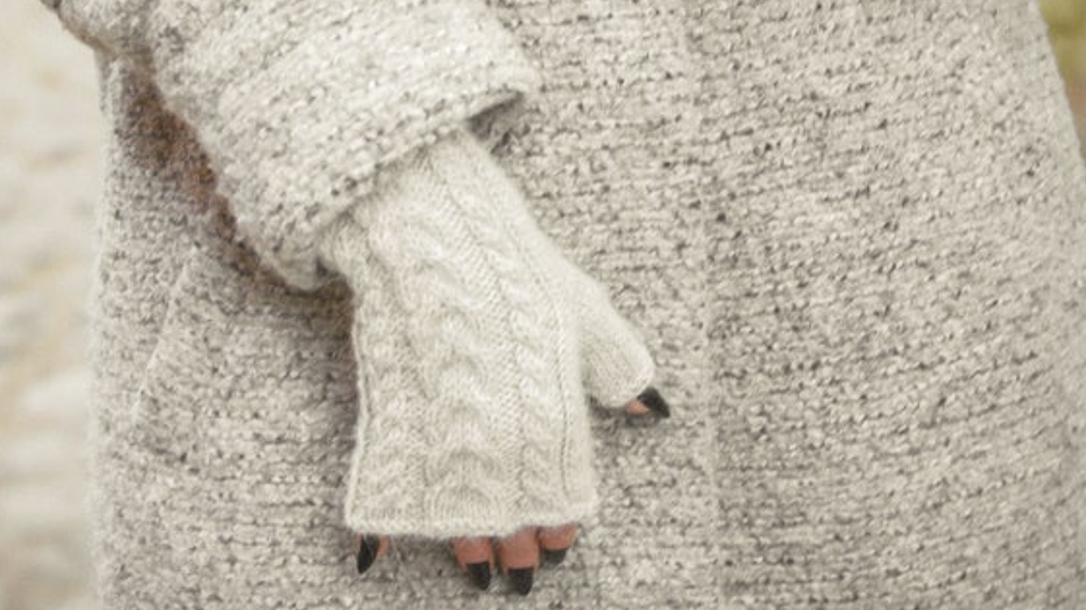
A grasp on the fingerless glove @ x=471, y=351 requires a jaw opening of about 10.7 cm.
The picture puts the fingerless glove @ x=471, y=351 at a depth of 74.6 cm.
